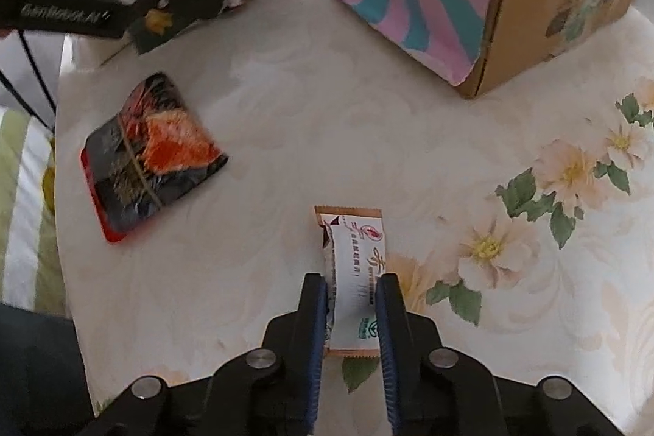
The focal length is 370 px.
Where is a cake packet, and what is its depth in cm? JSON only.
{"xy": [355, 256], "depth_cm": 12.8}
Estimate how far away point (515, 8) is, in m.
0.12
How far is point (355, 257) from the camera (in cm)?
12.8
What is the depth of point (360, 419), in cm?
11.2
